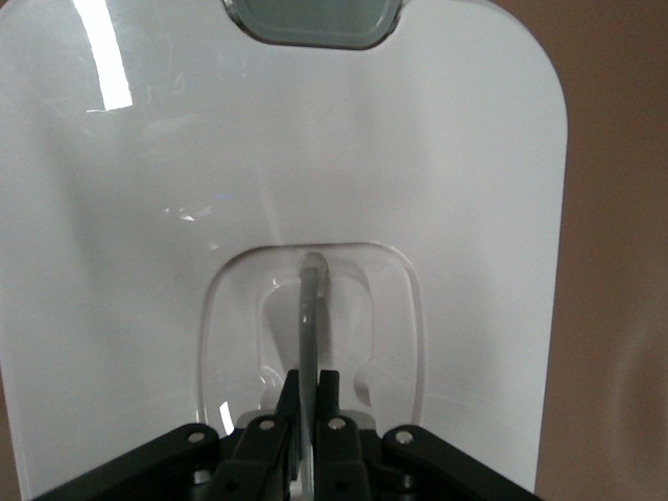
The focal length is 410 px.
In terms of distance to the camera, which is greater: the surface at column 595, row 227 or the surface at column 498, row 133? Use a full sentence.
From the camera's viewpoint, the farther of the surface at column 595, row 227 and the surface at column 498, row 133 is the surface at column 595, row 227.
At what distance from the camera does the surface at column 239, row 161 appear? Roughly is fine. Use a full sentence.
The camera sees the surface at column 239, row 161 at a depth of 139 mm.
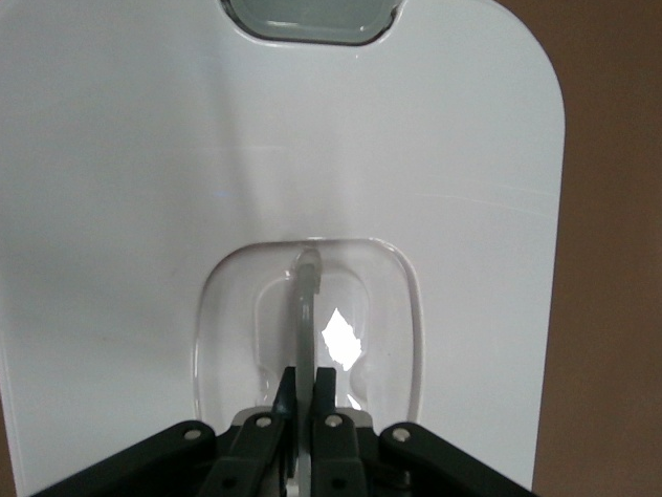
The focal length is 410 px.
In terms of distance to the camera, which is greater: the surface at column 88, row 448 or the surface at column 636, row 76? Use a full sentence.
From the camera's viewpoint, the farther of the surface at column 88, row 448 and the surface at column 636, row 76 is the surface at column 636, row 76.
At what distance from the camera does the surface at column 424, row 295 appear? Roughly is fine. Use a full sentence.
The camera sees the surface at column 424, row 295 at a depth of 191 mm.
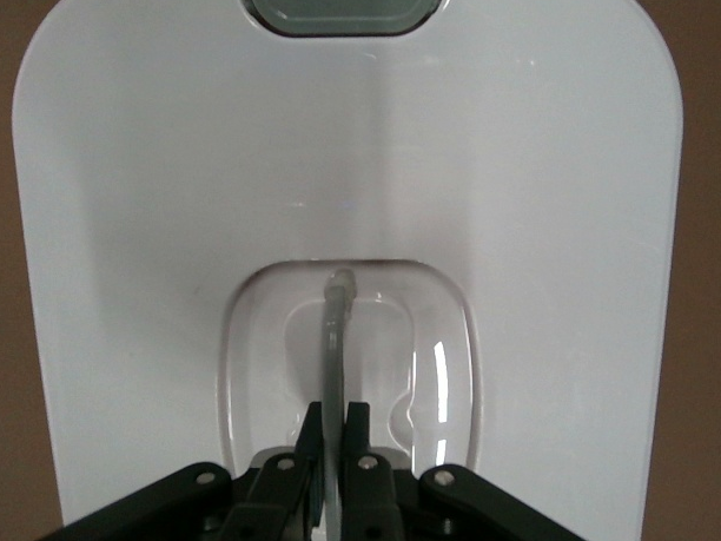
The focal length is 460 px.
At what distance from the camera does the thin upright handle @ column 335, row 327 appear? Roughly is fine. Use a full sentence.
The camera sees the thin upright handle @ column 335, row 327 at a depth of 156 mm.
